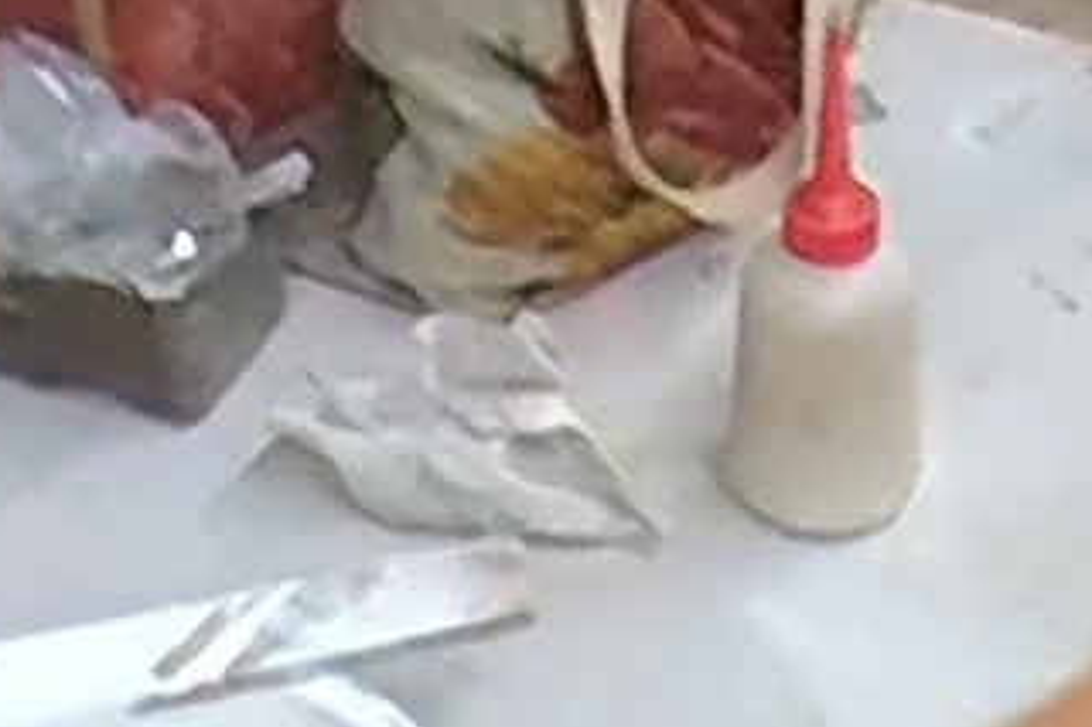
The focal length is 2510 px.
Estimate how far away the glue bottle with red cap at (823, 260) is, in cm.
77.7
